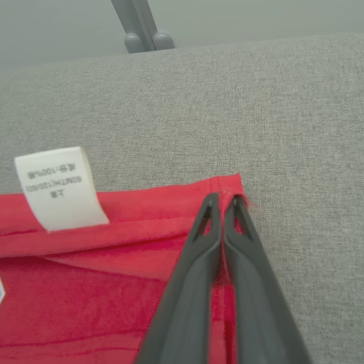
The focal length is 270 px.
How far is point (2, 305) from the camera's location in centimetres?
16.5

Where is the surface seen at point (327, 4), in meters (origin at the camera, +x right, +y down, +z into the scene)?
(0.260, -0.319, 0.453)

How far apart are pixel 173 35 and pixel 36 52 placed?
1.157ft

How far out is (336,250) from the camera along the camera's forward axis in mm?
138

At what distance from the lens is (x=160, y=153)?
0.664 feet

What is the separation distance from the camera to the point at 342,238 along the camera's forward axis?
0.462ft

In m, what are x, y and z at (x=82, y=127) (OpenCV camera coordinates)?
(-0.082, -0.046, 0.239)

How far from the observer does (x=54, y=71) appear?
0.317 m

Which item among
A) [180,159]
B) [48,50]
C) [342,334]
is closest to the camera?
[342,334]

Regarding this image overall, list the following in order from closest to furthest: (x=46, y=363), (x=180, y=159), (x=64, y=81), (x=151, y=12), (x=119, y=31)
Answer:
(x=46, y=363)
(x=180, y=159)
(x=64, y=81)
(x=151, y=12)
(x=119, y=31)

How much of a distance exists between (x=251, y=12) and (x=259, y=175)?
45.8cm

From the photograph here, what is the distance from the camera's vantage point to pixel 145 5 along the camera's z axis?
531 mm

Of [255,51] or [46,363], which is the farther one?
[255,51]

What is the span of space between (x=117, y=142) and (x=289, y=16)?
1.509 feet

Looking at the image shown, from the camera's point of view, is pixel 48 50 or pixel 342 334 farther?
pixel 48 50

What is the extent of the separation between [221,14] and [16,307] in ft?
1.812

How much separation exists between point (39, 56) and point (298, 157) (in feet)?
2.389

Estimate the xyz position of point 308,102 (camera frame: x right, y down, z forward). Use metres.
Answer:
(0.097, -0.061, 0.200)

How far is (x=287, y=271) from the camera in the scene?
0.139 meters

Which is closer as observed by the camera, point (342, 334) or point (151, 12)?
point (342, 334)

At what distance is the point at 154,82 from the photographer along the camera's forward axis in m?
0.257

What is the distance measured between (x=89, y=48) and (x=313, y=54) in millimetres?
564

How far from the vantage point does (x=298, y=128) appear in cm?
18.8
